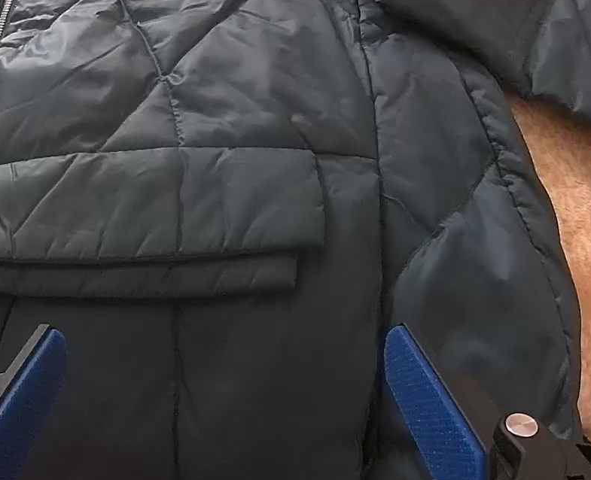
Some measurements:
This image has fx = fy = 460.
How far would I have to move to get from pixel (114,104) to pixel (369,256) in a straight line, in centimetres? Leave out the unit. 11.7
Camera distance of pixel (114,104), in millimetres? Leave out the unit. 174
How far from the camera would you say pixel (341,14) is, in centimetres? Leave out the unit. 21.9
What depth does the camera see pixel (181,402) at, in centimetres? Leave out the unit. 14.0
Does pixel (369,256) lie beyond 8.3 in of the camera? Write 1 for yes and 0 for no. 0
